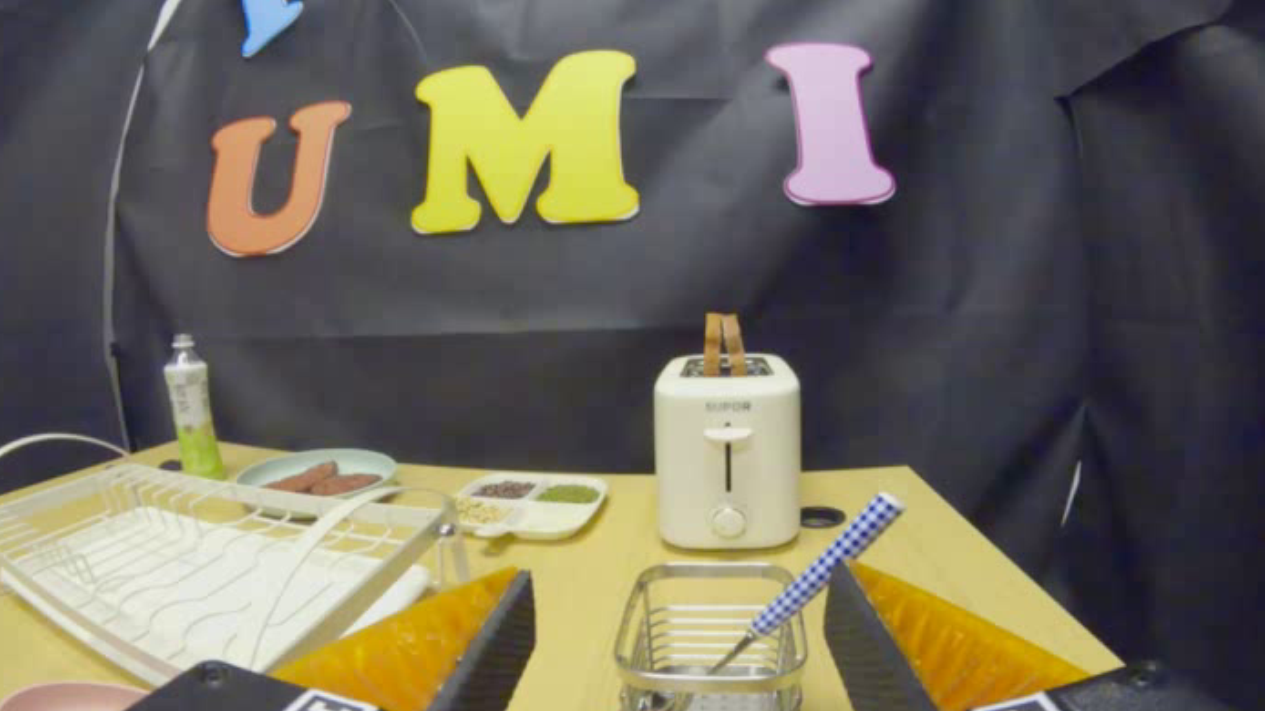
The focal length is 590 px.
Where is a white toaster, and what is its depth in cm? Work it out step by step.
Pixel: (726, 418)
Endpoints: (655, 452), (799, 452)
Apparent size = 799 - 655 = 144 px
Actual size: about 11.5 cm
Distance = focal length * actual size / apparent size = 590 * 11.5 / 144 = 47.1 cm
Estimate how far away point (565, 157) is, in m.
0.776
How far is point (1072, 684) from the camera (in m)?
0.068
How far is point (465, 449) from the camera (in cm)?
79.1
